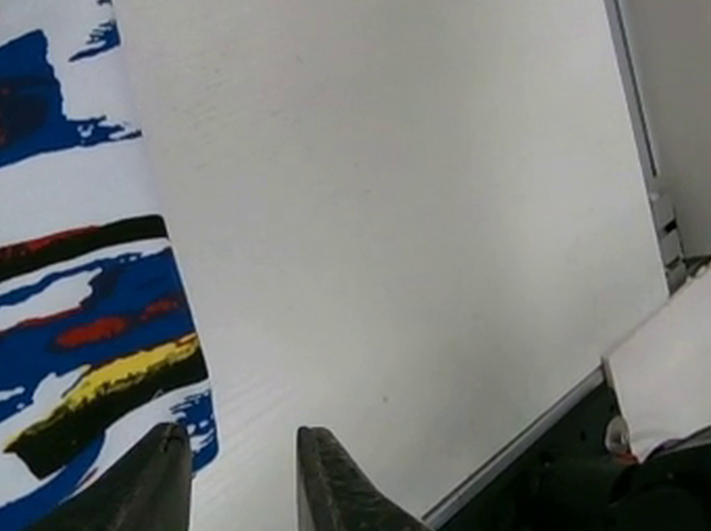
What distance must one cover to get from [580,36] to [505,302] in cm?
20.4

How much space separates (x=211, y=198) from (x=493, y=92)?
0.223 meters

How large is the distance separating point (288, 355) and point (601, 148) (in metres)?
0.316

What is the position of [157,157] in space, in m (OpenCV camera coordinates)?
(-0.086, -0.046, 0.351)

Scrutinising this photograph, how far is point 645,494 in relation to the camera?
0.435m

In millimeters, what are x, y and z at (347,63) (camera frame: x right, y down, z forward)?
(-5, -103, 434)

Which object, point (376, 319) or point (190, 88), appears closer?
point (190, 88)

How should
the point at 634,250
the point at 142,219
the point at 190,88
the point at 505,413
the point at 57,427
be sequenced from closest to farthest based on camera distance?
the point at 57,427 → the point at 142,219 → the point at 190,88 → the point at 505,413 → the point at 634,250

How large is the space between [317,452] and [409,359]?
0.330 meters

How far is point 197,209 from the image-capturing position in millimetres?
362

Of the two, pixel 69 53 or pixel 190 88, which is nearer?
pixel 69 53

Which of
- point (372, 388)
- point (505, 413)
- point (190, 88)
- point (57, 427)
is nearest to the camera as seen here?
point (57, 427)

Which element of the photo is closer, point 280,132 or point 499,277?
point 280,132

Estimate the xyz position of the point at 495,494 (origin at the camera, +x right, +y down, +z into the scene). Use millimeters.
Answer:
(83, 137, 485)

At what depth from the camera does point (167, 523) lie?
0.384ft

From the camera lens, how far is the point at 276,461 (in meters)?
0.382

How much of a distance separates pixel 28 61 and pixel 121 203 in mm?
57

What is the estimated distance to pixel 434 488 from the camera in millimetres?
457

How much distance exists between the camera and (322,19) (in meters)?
0.424

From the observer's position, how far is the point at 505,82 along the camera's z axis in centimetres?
52.8

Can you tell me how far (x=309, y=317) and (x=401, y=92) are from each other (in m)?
0.141

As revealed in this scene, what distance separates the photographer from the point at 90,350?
0.284 metres

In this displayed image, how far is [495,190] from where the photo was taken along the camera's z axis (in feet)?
1.682
